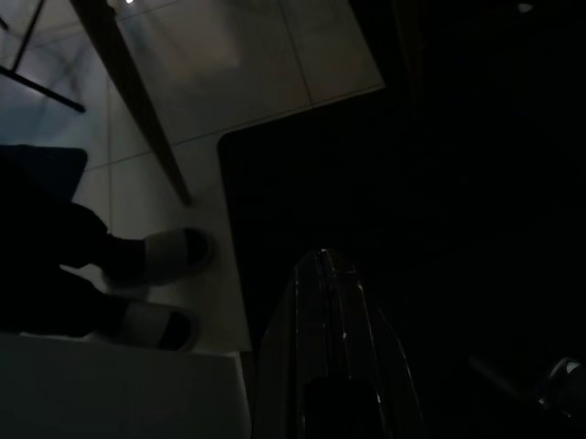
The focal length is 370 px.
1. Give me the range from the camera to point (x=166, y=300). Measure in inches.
32.3 in
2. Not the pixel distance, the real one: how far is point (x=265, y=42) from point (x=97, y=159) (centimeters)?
56.9 cm
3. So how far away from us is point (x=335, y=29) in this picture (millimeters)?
1027 mm
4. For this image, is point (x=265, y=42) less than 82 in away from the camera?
Yes
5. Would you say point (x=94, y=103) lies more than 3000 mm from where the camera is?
No
